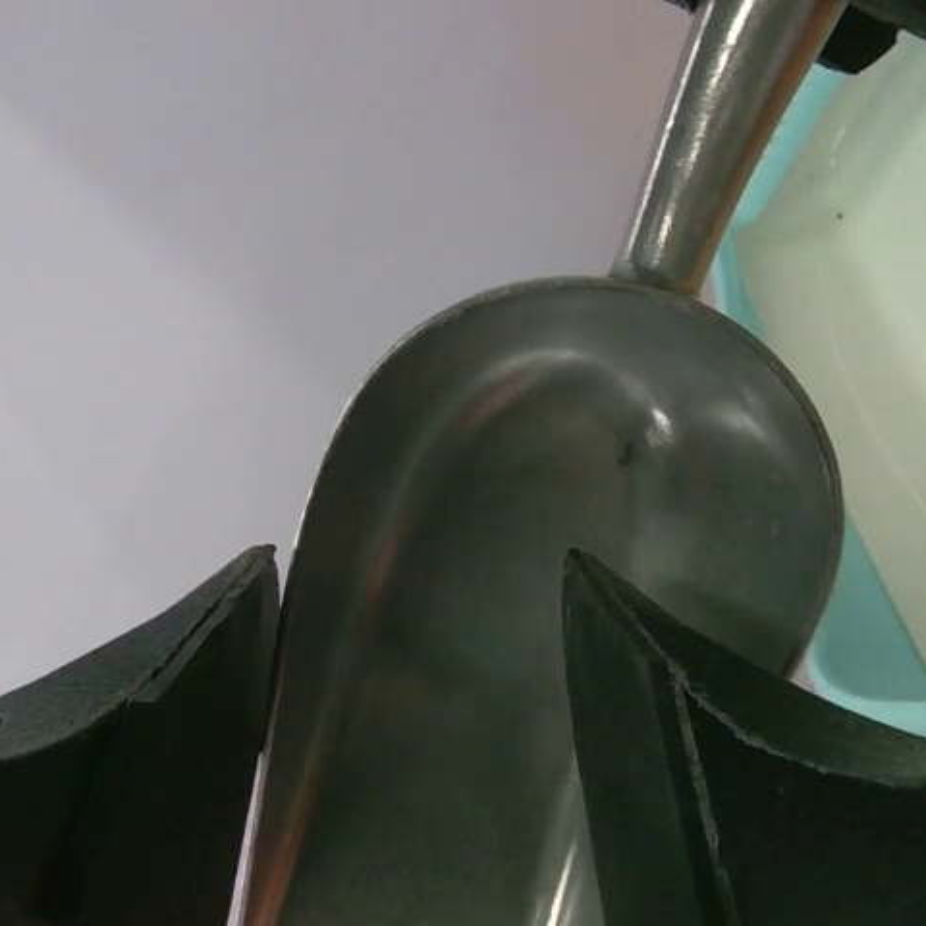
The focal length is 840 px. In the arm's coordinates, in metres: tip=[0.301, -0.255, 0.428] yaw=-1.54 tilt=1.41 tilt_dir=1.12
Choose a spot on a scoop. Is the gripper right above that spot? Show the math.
Scoop: pixel (579, 419)
Going straight down, the gripper lands at: (419, 568)
Gap right in the image ≈ -0.002 m
Gap up in the image ≈ 0.026 m
Image right, in the arm's axes = (cos(yaw), sin(yaw)) = (cos(-1.54), sin(-1.54)) = (0.031, -1.000)
Image up, in the arm's axes = (-sin(yaw), cos(yaw)) = (1.000, 0.031)
Move = gap right × image right + gap up × image up = -0.002 × (0.031, -1.000) + 0.026 × (1.000, 0.031) = (0.026, 0.003) m
New position = tip + move = (0.301, -0.255) + (0.026, 0.003) = (0.327, -0.252) m
Length of the move = √(0.026² + 0.003²) = 0.026 m
Lined up (within 0.02 m)? 0.026 ≥ 0.02, so no
